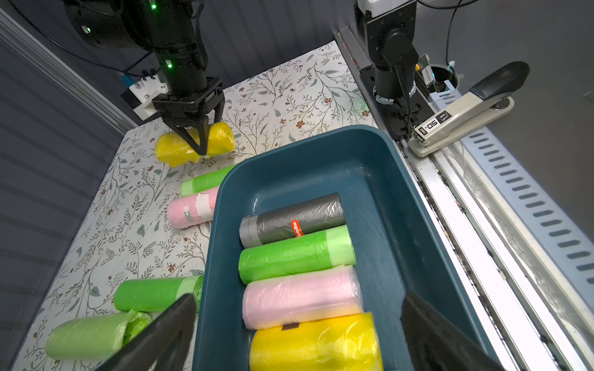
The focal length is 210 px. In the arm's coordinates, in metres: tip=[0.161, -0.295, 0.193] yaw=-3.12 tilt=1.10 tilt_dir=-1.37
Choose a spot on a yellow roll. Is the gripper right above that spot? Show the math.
Yellow roll: at (337, 343)
Where the gripper would land: (345, 320)
Gap right in the picture ~ -0.008 m
Gap up in the picture ~ -0.017 m
Picture right, in the arm's axes = (cos(yaw), sin(yaw)) = (cos(-3.12), sin(-3.12)) = (-1.000, -0.022)
Picture up, in the arm's axes = (-sin(yaw), cos(yaw)) = (0.022, -1.000)
Move = gap right * picture right + gap up * picture up = -0.008 * (-1.000, -0.022) + (-0.017) * (0.022, -1.000) = (0.008, 0.017) m
Goal = tip + move = (0.161, -0.295) + (0.008, 0.017) = (0.169, -0.278) m
Distance to move = sqrt(0.008**2 + 0.017**2) = 0.019 m
Lined up (within 0.02 m)? 0.019 < 0.02, so yes
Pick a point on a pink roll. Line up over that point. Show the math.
Pink roll: at (314, 295)
Where the gripper would land: (345, 320)
Gap right in the picture ~ -0.027 m
Gap up in the picture ~ 0.021 m
Picture right, in the arm's axes = (cos(yaw), sin(yaw)) = (cos(-3.12), sin(-3.12)) = (-1.000, -0.022)
Picture up, in the arm's axes = (-sin(yaw), cos(yaw)) = (0.022, -1.000)
Move = gap right * picture right + gap up * picture up = -0.027 * (-1.000, -0.022) + 0.021 * (0.022, -1.000) = (0.027, -0.020) m
Goal = tip + move = (0.161, -0.295) + (0.027, -0.020) = (0.188, -0.315) m
Distance to move = sqrt(0.027**2 + (-0.020)**2) = 0.034 m
Lined up before moving (within 0.02 m)? 0.034 >= 0.02, so no
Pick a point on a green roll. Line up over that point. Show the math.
Green roll: at (320, 250)
Where the gripper would land: (345, 320)
Gap right in the picture ~ -0.019 m
Gap up in the picture ~ 0.065 m
Picture right, in the arm's axes = (cos(yaw), sin(yaw)) = (cos(-3.12), sin(-3.12)) = (-1.000, -0.022)
Picture up, in the arm's axes = (-sin(yaw), cos(yaw)) = (0.022, -1.000)
Move = gap right * picture right + gap up * picture up = -0.019 * (-1.000, -0.022) + 0.065 * (0.022, -1.000) = (0.020, -0.065) m
Goal = tip + move = (0.161, -0.295) + (0.020, -0.065) = (0.181, -0.360) m
Distance to move = sqrt(0.020**2 + (-0.065)**2) = 0.068 m
Lined up before moving (within 0.02 m)? 0.068 >= 0.02, so no
